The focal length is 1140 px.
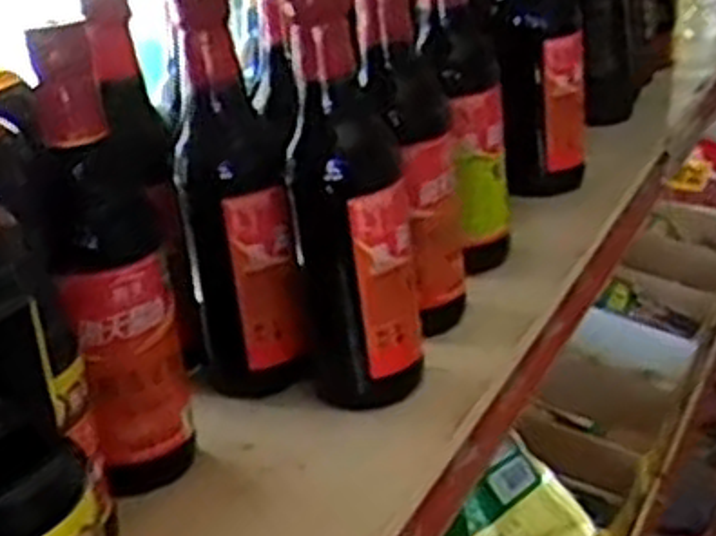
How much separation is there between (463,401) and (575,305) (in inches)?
6.88

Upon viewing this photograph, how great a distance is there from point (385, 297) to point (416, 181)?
0.298ft

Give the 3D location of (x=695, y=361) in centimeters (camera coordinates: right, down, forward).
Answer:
(37.0, 10.3, 126.9)

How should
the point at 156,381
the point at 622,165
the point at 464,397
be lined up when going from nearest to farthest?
the point at 156,381 < the point at 464,397 < the point at 622,165

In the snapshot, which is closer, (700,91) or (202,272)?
(202,272)

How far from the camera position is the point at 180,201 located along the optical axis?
25.23 inches

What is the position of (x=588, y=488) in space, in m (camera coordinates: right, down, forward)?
(0.214, 0.205, 1.062)

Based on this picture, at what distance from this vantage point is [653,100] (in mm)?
1145

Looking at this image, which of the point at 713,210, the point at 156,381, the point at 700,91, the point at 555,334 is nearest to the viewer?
the point at 156,381

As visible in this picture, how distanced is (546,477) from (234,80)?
50.2 cm

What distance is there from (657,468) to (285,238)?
0.60 m

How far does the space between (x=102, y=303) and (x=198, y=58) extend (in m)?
0.16

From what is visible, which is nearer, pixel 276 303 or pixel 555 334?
pixel 276 303

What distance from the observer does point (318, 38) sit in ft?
1.92

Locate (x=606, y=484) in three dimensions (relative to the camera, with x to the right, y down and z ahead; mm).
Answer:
(233, 204, 1075)

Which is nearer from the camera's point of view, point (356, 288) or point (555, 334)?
point (356, 288)

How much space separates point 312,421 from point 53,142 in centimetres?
21.5

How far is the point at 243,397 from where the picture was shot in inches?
26.76

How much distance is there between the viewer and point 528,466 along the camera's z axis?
0.97 m

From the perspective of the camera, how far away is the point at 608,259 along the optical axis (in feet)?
2.75

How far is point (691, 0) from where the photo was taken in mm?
1883

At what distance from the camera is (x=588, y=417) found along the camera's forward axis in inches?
46.33

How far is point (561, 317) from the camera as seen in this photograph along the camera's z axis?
748 millimetres
